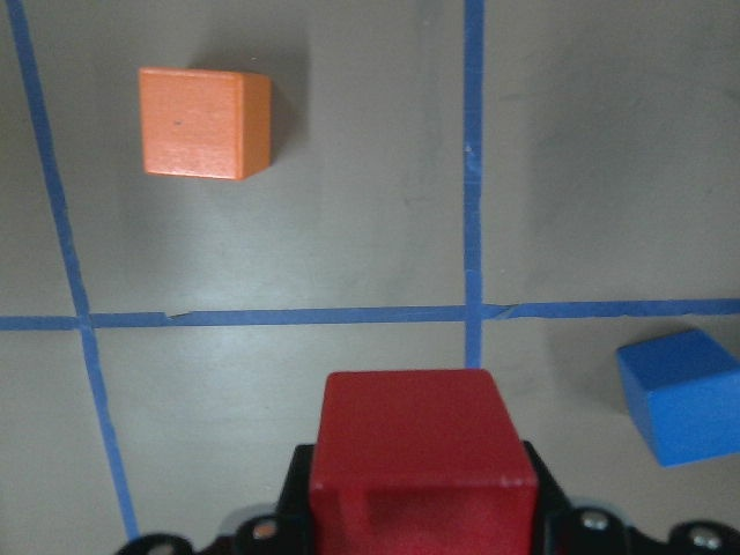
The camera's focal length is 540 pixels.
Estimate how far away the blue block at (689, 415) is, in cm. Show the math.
Actual span ≈ 6.7 cm
Endpoints: (673, 335), (698, 459)
Span in the image = √((698 − 673)² + (459 − 335)²) = 126 px
Depth = focal length × actual span / span in the image = 540 × 6.7 / 126 = 28.7 cm
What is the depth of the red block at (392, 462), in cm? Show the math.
Actual span ≈ 4.9 cm
Endpoints: (312, 462), (528, 462)
Span in the image = 528 − 312 = 216 px
Depth = focal length × actual span / span in the image = 540 × 4.9 / 216 = 12.2 cm
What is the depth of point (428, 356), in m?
0.33
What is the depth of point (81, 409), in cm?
36.7
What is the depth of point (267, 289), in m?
0.33
